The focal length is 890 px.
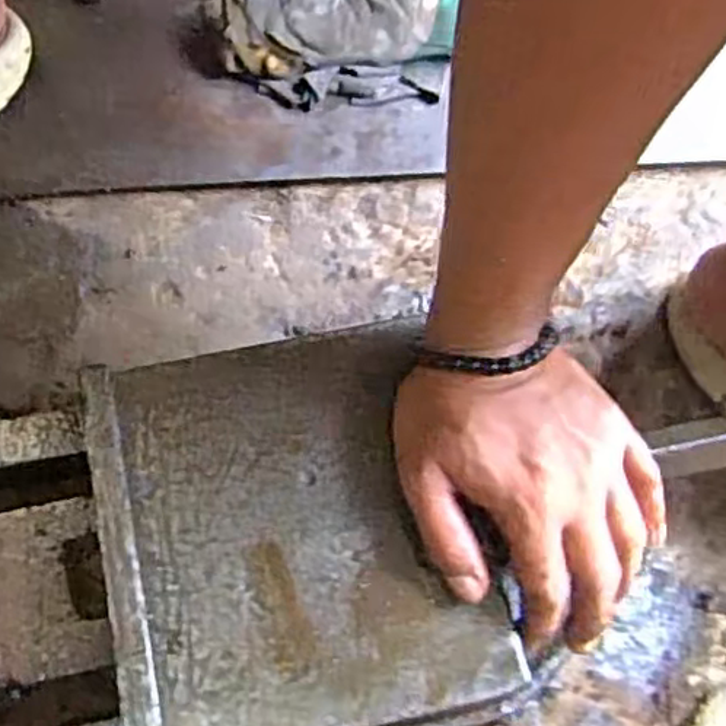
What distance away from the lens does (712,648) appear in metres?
0.53

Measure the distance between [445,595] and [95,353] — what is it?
0.27 metres

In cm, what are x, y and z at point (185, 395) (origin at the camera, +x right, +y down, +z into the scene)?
(-8.6, 1.5, 41.6)

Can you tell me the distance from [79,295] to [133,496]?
0.657 feet

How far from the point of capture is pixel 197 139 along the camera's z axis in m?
0.58

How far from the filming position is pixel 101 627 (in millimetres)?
421

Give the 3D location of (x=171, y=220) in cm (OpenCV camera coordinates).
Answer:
(-13.0, -9.5, 57.6)

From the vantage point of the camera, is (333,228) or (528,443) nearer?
(528,443)

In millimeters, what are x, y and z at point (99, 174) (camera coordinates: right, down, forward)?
(-175, -125, 563)

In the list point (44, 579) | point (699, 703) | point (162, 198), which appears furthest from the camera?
point (162, 198)

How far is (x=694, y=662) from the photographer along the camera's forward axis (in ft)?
1.72

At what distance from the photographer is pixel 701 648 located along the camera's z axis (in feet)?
1.73

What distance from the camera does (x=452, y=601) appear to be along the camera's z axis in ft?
1.32

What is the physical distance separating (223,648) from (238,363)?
0.13m

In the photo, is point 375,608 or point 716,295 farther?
point 716,295

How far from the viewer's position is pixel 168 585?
1.275 ft

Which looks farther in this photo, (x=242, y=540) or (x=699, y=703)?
(x=699, y=703)

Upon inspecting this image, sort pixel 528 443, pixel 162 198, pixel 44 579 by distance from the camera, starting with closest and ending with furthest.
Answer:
pixel 528 443, pixel 44 579, pixel 162 198

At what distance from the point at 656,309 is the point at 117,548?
1.239 ft

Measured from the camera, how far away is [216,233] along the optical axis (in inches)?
22.77

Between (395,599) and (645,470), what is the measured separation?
125 millimetres

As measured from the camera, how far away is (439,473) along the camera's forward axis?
385mm

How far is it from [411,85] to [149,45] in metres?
0.18
